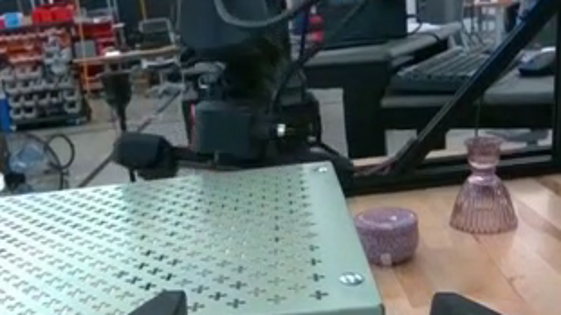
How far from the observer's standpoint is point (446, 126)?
0.685 m

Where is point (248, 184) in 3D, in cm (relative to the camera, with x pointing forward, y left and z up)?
(31.6, 1.8, -1.5)

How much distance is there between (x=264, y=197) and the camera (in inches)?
11.46

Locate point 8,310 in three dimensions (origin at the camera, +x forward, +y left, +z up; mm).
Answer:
(197, 96, -54)

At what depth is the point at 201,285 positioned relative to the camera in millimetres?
201

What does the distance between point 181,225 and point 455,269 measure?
31.2 cm

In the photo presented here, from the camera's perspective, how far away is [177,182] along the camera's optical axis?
0.335 m

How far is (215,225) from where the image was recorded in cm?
25.9

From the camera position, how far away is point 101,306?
19.2cm

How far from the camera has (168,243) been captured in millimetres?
247

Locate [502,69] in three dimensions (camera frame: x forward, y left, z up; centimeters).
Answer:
(65.2, -23.9, 9.4)

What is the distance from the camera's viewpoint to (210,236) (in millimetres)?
248

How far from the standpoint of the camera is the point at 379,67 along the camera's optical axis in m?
1.011
